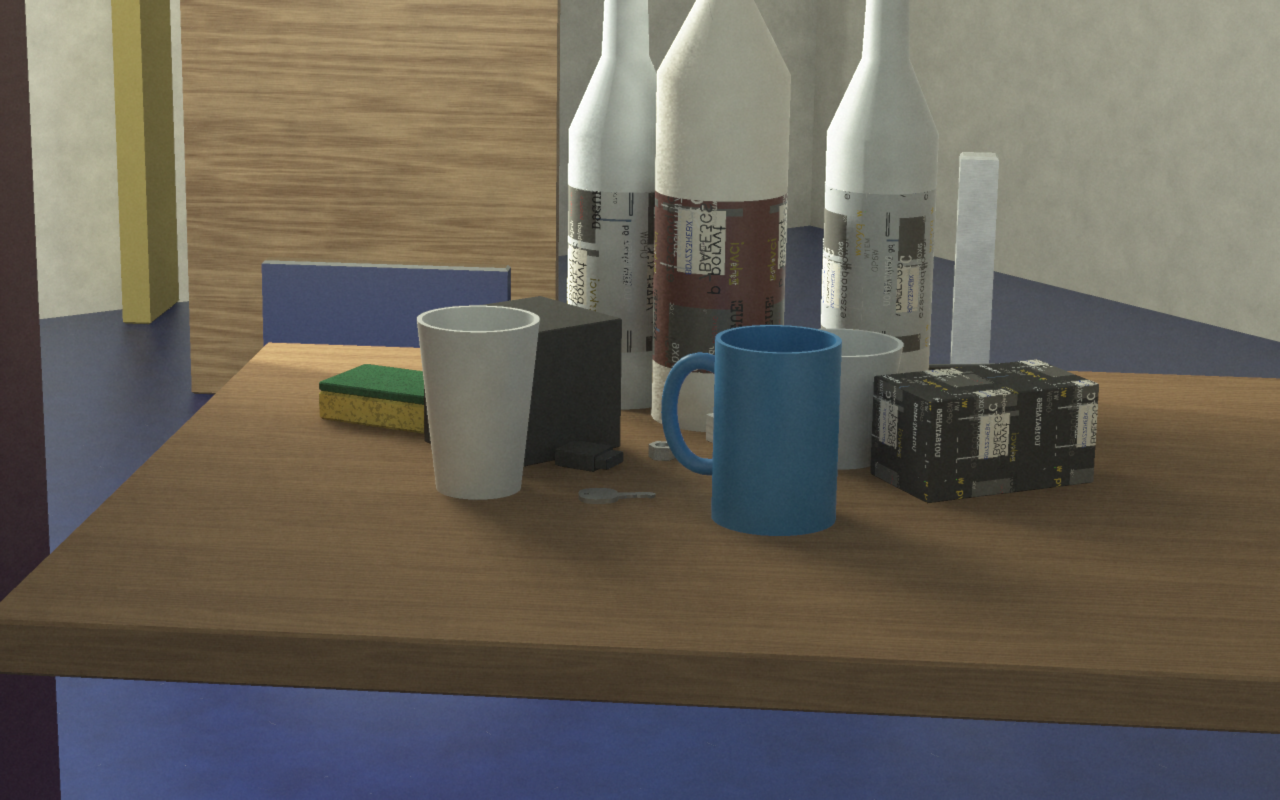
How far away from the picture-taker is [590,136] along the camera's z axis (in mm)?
1710

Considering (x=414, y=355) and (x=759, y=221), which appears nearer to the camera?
(x=759, y=221)

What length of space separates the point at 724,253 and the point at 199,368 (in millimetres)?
2741

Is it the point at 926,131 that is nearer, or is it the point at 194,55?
the point at 926,131

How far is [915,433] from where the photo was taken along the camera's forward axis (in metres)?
1.546

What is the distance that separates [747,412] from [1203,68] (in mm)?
3608

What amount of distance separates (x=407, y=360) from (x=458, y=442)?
1.190ft

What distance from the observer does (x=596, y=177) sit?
67.49 inches

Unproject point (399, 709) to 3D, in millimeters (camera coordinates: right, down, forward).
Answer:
(-274, 353, 2915)

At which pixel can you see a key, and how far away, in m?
[609,495], 1.538 m

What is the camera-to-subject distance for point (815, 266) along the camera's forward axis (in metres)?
5.433

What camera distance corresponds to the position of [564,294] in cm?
512.1

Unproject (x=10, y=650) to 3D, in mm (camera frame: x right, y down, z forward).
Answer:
(-325, 129, 1318)

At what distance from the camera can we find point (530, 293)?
4.203 metres

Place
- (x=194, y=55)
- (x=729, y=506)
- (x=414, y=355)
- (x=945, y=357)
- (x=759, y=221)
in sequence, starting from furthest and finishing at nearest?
(x=945, y=357) > (x=194, y=55) > (x=414, y=355) > (x=759, y=221) > (x=729, y=506)

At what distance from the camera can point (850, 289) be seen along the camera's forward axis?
68.62 inches

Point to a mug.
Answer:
[767, 428]

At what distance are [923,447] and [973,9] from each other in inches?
155.42

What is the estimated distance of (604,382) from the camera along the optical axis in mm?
1635
